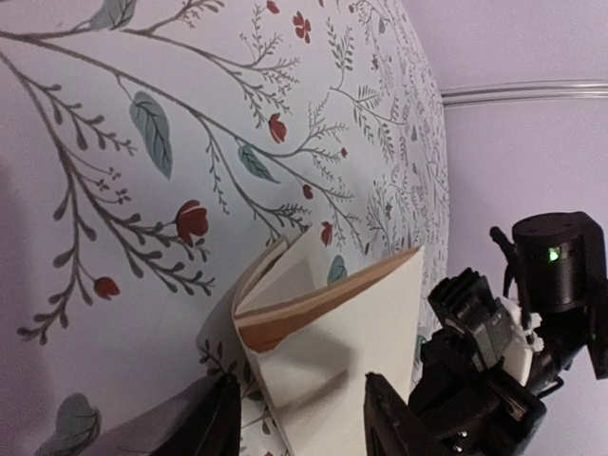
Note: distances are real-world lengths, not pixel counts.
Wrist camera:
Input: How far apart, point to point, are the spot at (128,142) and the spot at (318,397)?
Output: 10.2 centimetres.
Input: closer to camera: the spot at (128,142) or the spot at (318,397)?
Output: The spot at (128,142).
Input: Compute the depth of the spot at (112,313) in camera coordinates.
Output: 6.5 centimetres.
